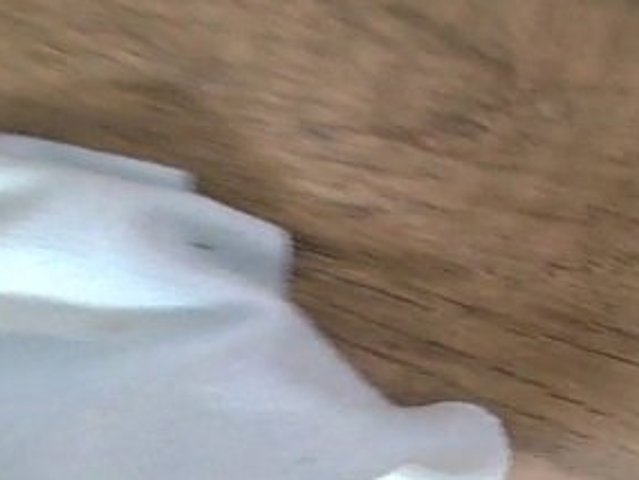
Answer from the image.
Judging by eye, the spot at pixel [270, 254] is 11 cm from the camera.
The z-distance from the camera to the spot at pixel [43, 61] is 11 cm.
The actual distance between the spot at pixel [348, 185] and the spot at pixel [43, 61] is close to 4 cm.
Along the camera's viewing axis, the spot at pixel [418, 324] is 11 cm out.
